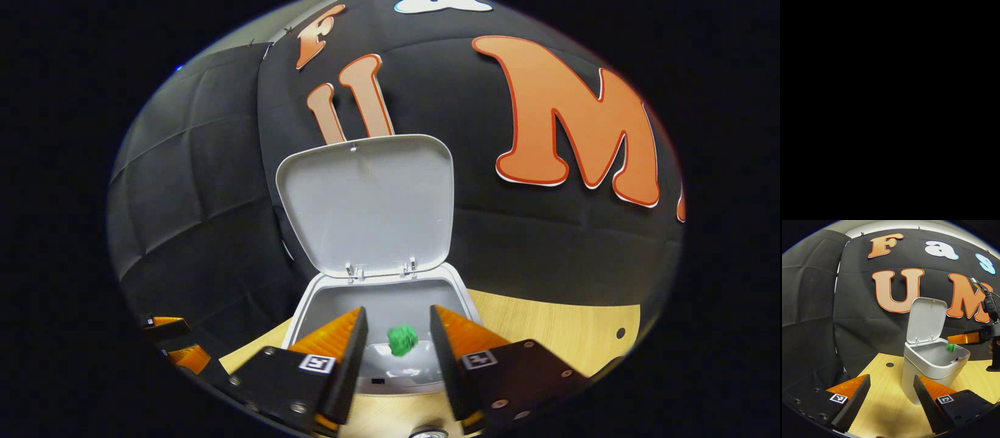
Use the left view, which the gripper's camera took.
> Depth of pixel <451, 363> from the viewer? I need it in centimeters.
~7 centimeters
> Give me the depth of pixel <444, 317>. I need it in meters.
~0.12 meters
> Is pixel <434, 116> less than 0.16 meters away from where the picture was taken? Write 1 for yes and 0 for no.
0
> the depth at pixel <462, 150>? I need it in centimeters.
~36 centimeters
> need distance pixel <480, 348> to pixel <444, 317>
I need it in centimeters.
~5 centimeters
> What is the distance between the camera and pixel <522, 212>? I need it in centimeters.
~35 centimeters
